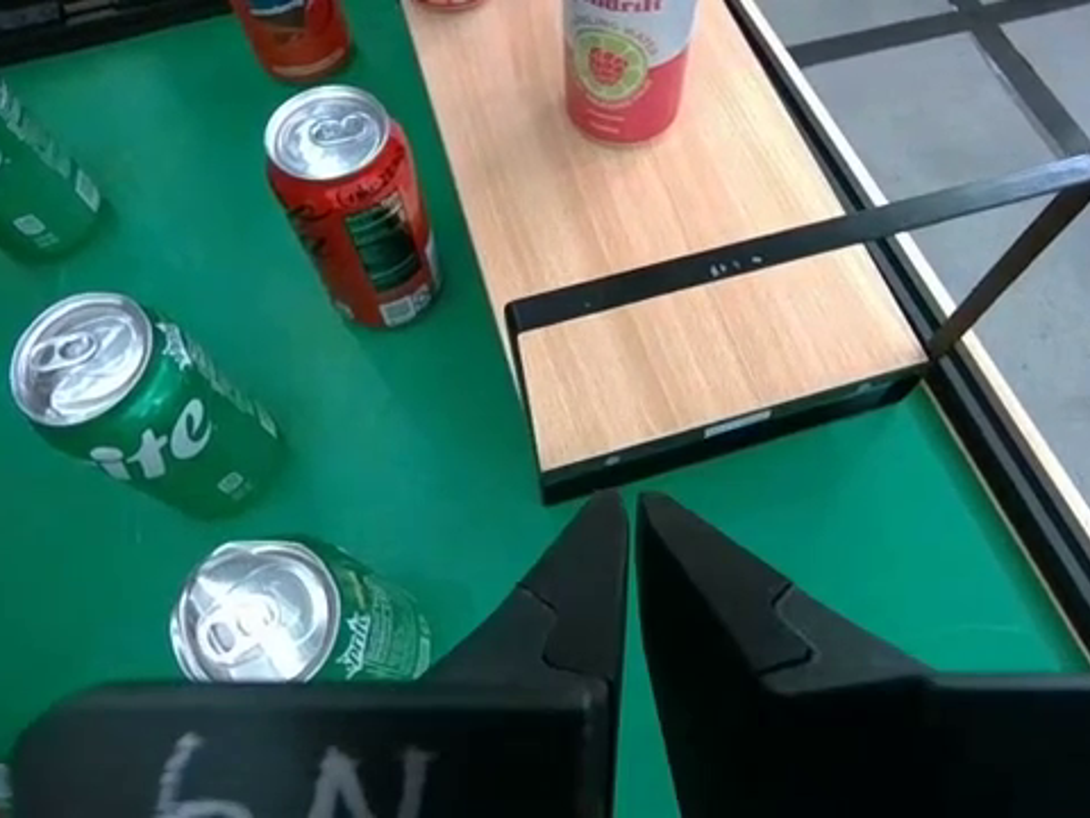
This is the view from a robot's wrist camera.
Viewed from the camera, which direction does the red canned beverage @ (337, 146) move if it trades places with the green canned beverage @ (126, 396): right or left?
Left.
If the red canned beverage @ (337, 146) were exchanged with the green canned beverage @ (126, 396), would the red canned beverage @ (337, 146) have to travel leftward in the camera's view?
Yes.
